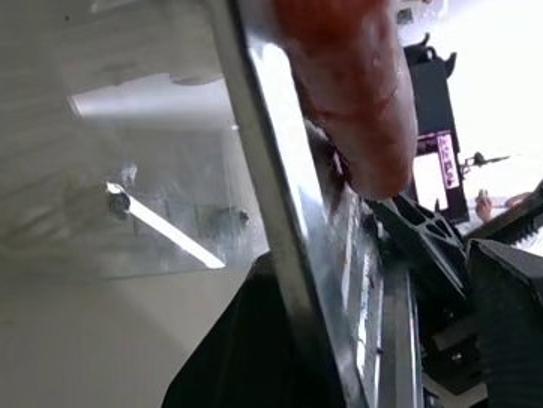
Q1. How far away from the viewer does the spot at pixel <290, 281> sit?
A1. About 2.5 inches from the camera.

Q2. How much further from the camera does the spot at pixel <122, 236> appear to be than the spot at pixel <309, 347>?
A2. Close to 6.2 inches.

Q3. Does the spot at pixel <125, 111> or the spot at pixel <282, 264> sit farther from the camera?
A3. The spot at pixel <125, 111>, I'd say.

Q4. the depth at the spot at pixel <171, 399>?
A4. Maybe 2.6 inches.

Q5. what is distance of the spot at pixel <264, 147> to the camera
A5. It's 2.3 inches away.

